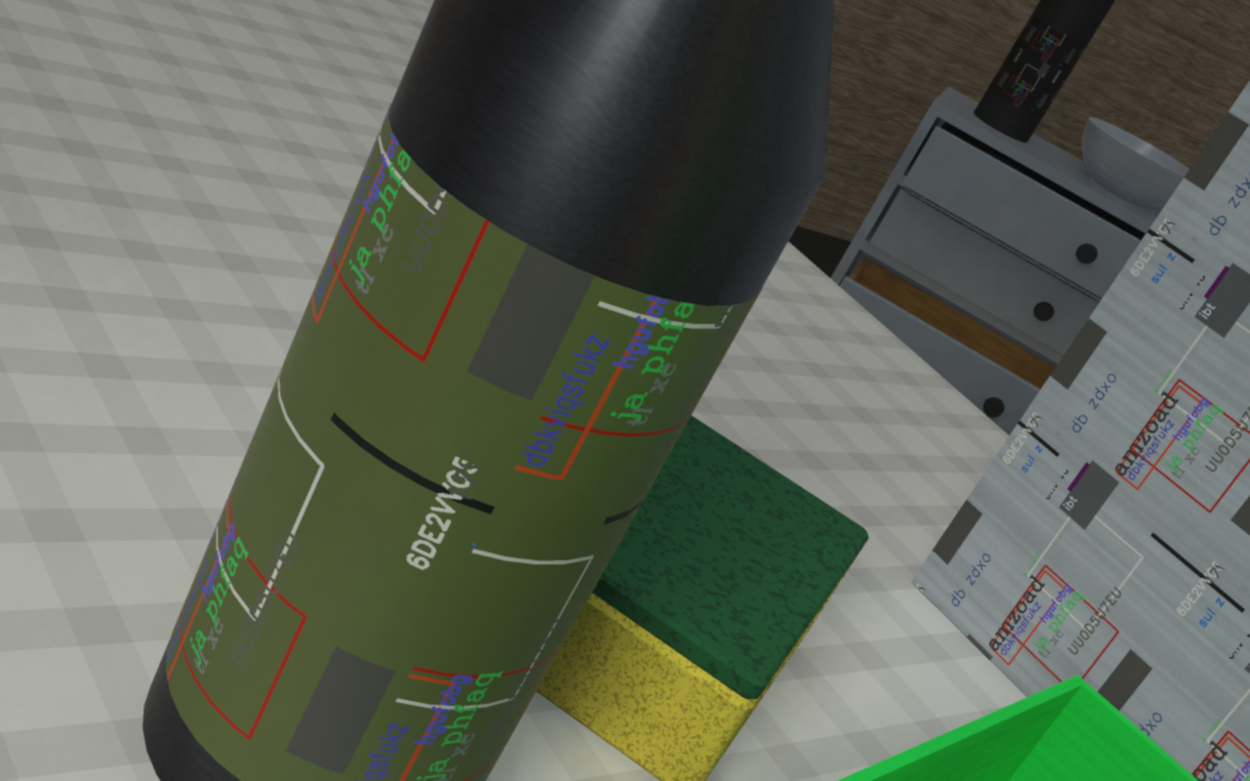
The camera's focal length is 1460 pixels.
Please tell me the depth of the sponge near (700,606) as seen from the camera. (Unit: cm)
I'd say 33.5 centimeters.
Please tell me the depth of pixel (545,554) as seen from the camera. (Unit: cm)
I'd say 24.1 centimeters.
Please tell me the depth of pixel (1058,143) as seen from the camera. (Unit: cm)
I'd say 348.3 centimeters.
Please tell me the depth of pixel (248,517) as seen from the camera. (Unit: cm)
I'd say 25.2 centimeters.
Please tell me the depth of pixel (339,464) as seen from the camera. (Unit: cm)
I'd say 23.5 centimeters.
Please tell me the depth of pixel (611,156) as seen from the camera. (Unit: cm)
I'd say 20.6 centimeters.
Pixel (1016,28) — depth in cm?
I'd estimate 322.9 centimeters.
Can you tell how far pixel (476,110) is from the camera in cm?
Somewhere near 21.1 centimeters.
